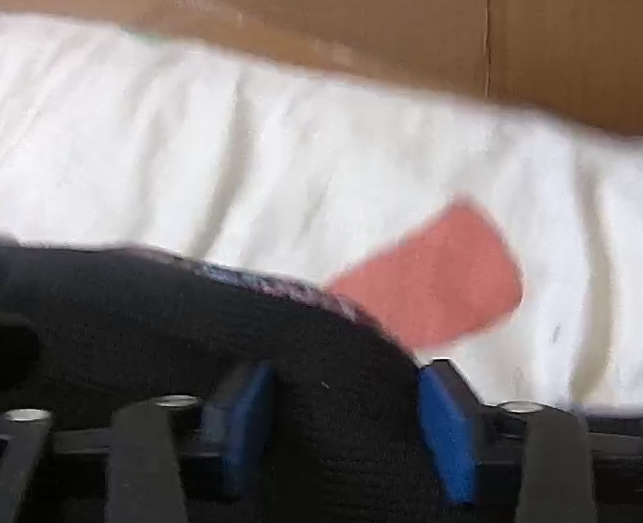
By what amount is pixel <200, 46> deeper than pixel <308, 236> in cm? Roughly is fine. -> Approx. 9 cm
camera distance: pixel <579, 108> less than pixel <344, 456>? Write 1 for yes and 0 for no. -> 0
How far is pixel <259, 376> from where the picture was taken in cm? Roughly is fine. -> Approx. 13 cm
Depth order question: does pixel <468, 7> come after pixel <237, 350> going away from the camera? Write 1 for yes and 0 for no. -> 1
